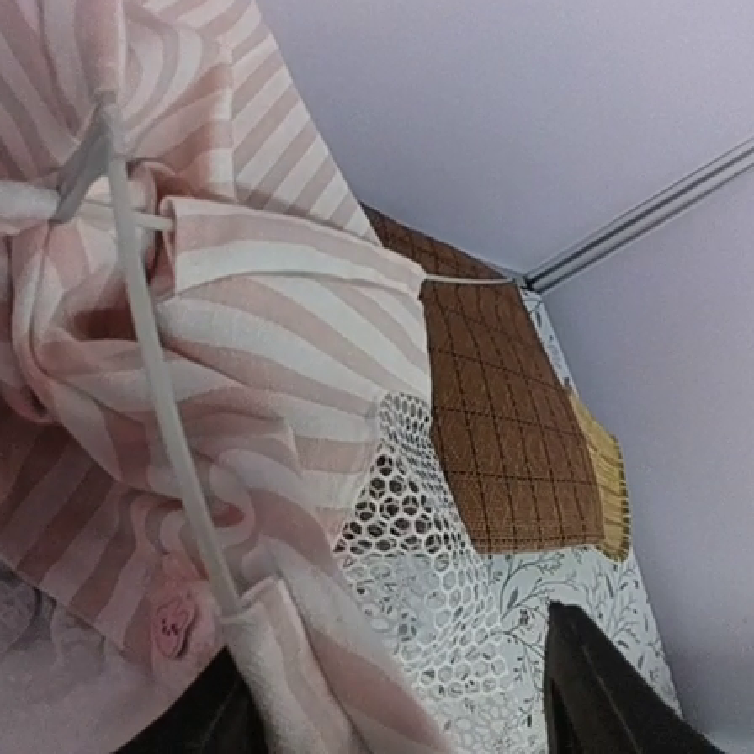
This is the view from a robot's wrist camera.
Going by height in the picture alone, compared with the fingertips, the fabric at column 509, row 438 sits higher.
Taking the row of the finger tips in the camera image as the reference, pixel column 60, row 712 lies below it.
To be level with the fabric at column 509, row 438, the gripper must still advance 35 centimetres.
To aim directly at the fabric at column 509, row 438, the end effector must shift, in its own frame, down.
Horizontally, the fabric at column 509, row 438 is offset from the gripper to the right.
